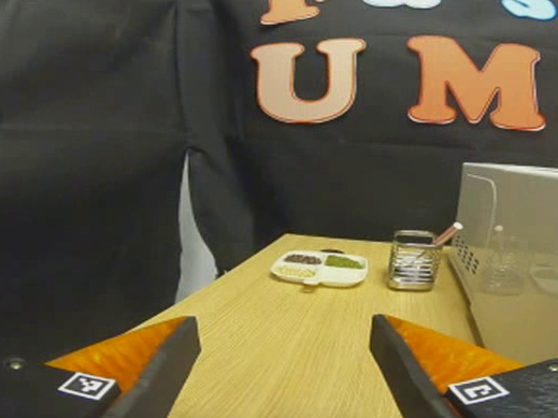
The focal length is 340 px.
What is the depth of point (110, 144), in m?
0.76
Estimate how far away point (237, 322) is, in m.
0.39
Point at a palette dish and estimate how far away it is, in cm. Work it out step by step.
Position in the image: (309, 267)
Endpoints: (272, 266), (367, 270)
Span in pixels = √((367 − 272)² + (270 − 266)²) = 95 px
Real span ≈ 16.8 cm
Depth = focal length × real span ÷ span in pixels = 340 × 16.8 ÷ 95 = 60.1 cm
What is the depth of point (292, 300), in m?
0.47
